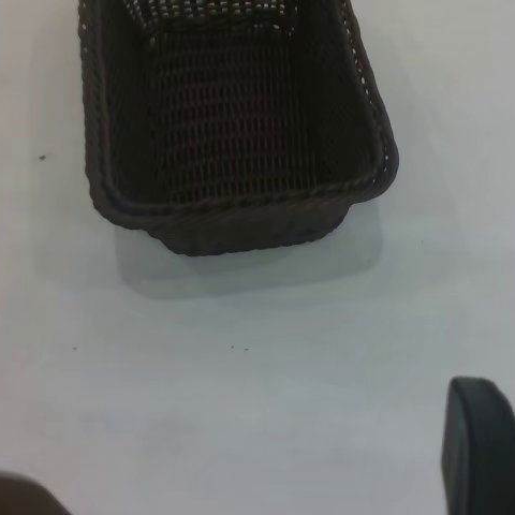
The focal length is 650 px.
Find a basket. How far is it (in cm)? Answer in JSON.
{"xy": [234, 119], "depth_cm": 54.9}
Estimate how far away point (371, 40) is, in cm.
62.3
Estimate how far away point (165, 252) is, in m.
0.493
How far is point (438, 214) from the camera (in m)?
0.526
